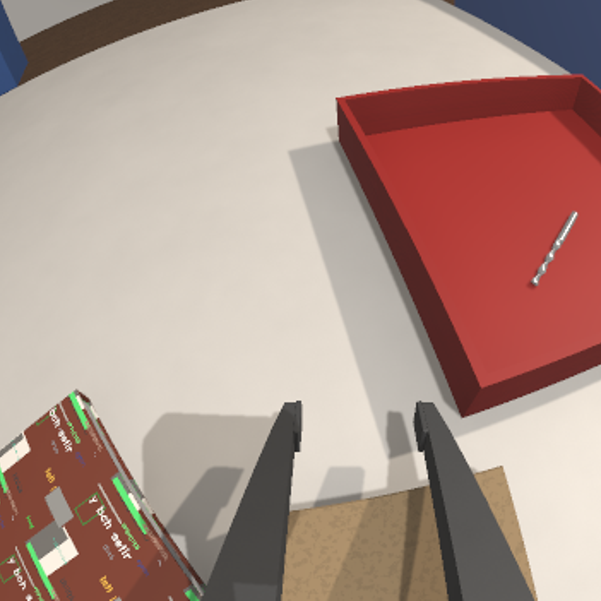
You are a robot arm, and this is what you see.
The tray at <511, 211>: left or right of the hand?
Easy: right.
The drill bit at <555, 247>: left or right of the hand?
Easy: right.
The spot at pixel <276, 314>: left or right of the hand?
Easy: left.
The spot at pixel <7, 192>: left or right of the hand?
Easy: left.
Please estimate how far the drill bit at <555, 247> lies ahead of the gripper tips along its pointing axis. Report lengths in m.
Roughly 0.093 metres ahead of the tips.
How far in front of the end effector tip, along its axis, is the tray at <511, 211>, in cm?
Approximately 12.2 centimetres.
